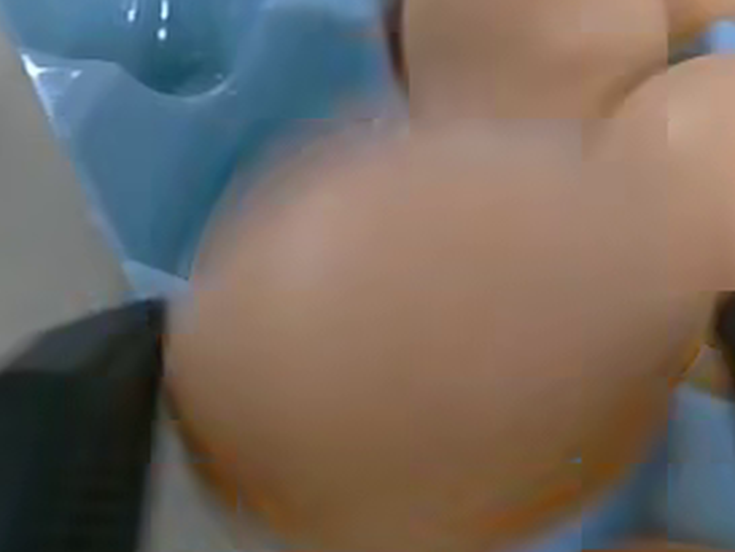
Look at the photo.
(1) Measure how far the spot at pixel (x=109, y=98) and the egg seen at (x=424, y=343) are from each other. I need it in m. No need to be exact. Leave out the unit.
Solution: 0.08
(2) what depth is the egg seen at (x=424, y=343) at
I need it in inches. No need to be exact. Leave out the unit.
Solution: 3
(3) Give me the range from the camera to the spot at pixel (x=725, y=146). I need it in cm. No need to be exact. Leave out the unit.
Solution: 12
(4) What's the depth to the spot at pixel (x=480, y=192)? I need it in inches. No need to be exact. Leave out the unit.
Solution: 3
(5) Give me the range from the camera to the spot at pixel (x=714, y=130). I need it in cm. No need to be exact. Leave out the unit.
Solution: 13
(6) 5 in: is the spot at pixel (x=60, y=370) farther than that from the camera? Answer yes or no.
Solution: no
